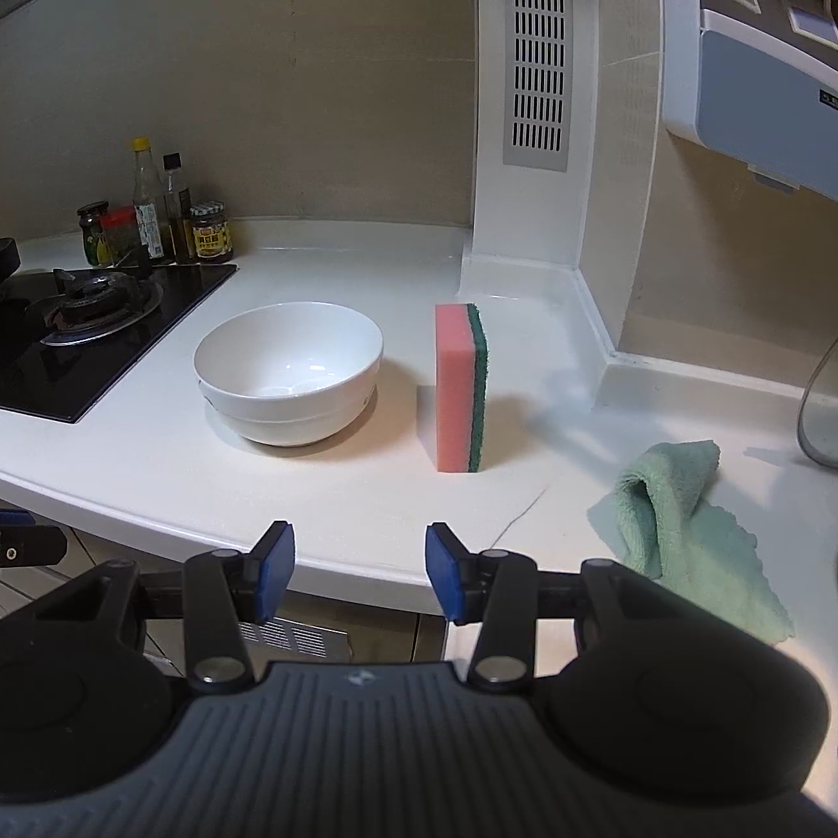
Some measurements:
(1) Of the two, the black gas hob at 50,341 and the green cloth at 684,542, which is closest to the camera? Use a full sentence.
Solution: In the depth comparison of the black gas hob at 50,341 and the green cloth at 684,542, the closer one is the green cloth.
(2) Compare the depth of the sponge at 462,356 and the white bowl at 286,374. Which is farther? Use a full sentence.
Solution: Of the sponge at 462,356 and the white bowl at 286,374, the one with the larger depth is the white bowl.
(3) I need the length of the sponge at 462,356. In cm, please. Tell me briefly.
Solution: The estimated length of the sponge at 462,356 is 12.7 centimeters.
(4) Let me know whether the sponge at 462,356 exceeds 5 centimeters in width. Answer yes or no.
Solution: no
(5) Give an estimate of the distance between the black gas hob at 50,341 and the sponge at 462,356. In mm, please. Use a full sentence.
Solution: Going straight from the black gas hob at 50,341 to the sponge at 462,356 covers 549 millimeters.
